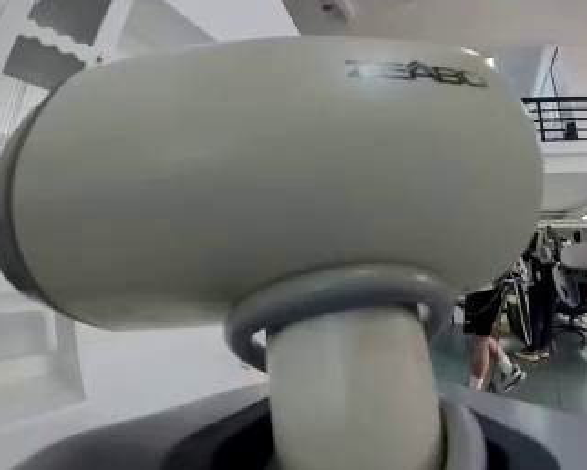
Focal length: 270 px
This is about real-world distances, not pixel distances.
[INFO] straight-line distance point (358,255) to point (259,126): 40 mm
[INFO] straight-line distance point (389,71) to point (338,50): 16 mm
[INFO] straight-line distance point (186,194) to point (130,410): 754 mm
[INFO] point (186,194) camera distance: 65 mm
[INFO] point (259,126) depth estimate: 64 mm
